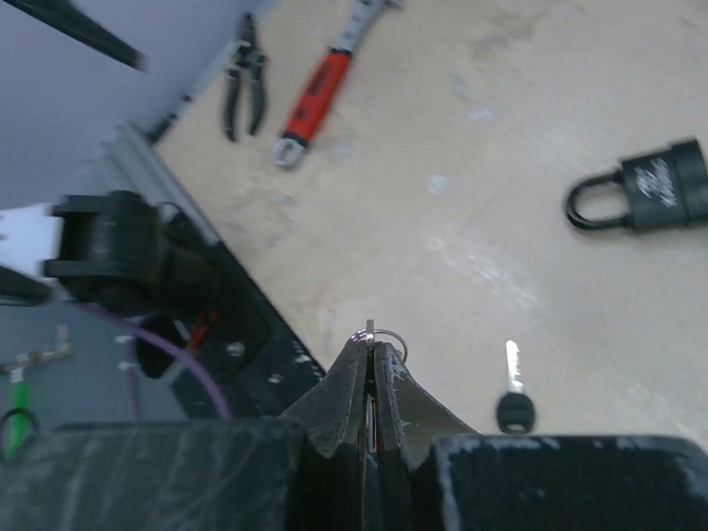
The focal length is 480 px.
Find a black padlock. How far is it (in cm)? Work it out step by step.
Pixel: (660, 177)
Endpoints: (629, 158), (645, 230)
Apparent size = sqrt((645 - 629)^2 + (230 - 158)^2) = 74 px
Physical size: about 5.1 cm
Distance = focal length * physical size / apparent size = 480 * 5.1 / 74 = 33.1 cm
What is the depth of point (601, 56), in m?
0.378
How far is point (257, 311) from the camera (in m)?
0.443
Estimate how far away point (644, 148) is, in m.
0.344
